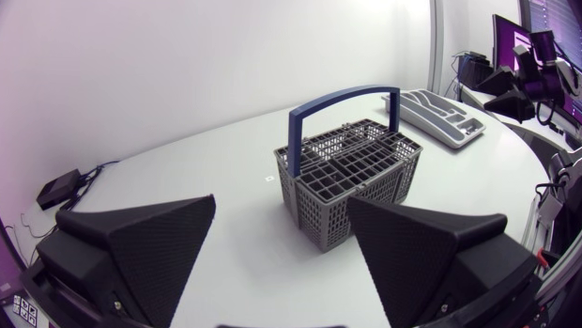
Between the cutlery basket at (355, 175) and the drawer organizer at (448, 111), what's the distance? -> Around 66.0 cm
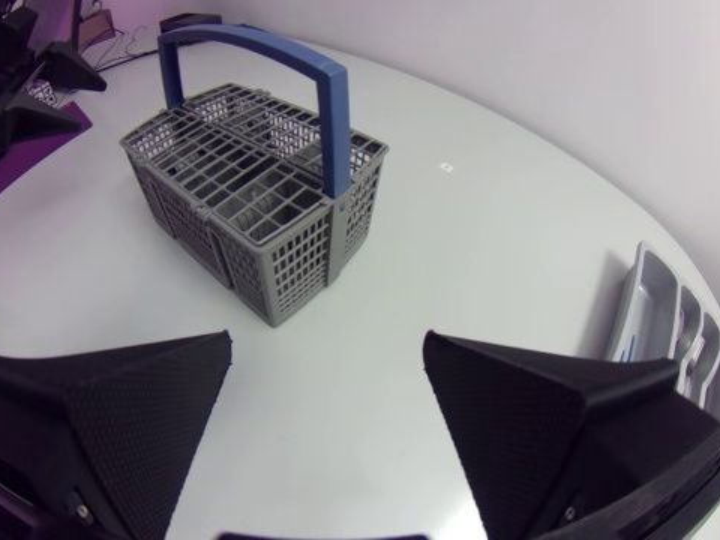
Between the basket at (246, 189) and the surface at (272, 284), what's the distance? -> Around 6.9 cm
